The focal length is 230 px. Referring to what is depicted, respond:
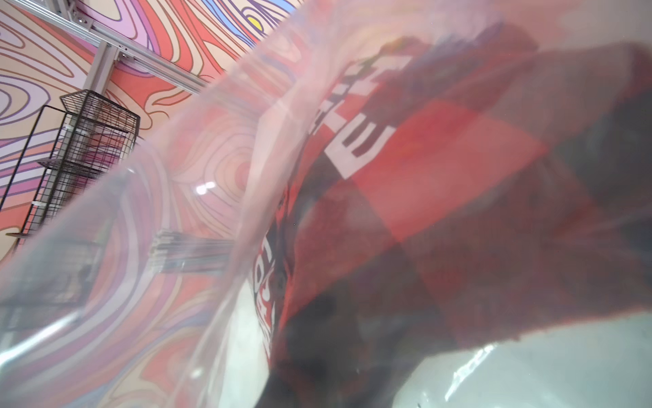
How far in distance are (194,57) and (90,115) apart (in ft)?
0.85

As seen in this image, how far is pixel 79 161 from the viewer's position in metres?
0.48

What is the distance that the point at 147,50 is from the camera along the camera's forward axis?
1.877 feet

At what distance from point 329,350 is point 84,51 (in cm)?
76.9

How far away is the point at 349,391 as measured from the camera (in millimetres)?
90

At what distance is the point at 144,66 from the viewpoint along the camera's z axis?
57.8 centimetres

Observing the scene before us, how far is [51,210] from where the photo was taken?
1.467 feet

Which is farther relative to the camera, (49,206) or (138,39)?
(138,39)

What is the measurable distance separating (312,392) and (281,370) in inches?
0.41

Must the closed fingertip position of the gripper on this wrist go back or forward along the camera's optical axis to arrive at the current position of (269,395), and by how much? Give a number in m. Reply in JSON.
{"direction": "back", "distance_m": 0.035}

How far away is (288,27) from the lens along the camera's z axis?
0.44 m

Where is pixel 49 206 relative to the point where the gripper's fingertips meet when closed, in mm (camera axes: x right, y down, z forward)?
(-519, -47, 347)

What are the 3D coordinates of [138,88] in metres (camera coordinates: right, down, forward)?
(-0.443, -0.267, 0.568)

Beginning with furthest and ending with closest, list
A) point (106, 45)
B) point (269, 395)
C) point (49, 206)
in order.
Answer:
1. point (106, 45)
2. point (49, 206)
3. point (269, 395)

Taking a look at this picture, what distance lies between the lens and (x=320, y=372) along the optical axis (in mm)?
66

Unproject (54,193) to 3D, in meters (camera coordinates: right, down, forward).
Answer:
(-0.516, -0.018, 0.449)

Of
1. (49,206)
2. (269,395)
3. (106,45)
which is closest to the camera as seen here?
(269,395)

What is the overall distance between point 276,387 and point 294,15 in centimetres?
52.7

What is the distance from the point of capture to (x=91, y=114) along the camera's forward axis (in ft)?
1.62

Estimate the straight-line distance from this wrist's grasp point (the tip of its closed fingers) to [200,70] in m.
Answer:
0.72

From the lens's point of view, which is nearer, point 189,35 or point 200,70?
point 189,35

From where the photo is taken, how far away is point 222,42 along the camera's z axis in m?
0.52

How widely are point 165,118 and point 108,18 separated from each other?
0.691ft

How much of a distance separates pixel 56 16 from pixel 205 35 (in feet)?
0.97

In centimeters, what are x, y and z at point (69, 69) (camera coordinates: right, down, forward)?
(-53.6, -27.2, 49.5)
